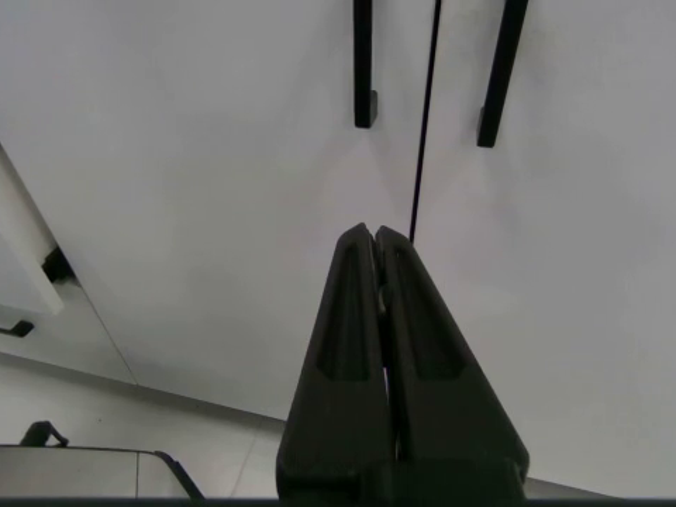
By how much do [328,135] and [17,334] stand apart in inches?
23.31

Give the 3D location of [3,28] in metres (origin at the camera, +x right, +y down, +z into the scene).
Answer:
(-0.250, -0.168, 0.345)

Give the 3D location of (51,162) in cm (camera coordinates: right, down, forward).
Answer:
(-26.6, -8.4, 42.8)

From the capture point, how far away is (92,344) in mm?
655

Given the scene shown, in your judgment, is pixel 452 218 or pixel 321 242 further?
pixel 321 242

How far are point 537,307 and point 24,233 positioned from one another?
0.535 metres

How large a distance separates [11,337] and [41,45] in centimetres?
54.8

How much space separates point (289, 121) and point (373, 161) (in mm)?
67

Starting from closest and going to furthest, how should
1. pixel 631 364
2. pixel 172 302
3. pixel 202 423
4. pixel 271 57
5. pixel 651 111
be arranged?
pixel 651 111 → pixel 271 57 → pixel 631 364 → pixel 172 302 → pixel 202 423

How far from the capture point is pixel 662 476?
503 millimetres

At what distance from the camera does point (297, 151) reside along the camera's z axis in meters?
0.345

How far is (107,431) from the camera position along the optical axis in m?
0.760

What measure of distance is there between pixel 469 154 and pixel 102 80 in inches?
11.01

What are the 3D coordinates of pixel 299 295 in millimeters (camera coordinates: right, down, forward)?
(-38, 42, 456)

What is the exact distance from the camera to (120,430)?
75.8cm

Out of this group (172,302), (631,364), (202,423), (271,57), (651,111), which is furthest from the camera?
(202,423)

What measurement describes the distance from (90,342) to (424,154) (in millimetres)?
566

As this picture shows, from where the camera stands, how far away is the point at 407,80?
28.9cm

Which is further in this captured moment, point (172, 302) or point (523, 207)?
point (172, 302)

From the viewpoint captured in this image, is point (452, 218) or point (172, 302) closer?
point (452, 218)

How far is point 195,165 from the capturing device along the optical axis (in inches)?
15.04

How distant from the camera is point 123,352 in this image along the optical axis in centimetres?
64.7

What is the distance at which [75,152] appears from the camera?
411 mm
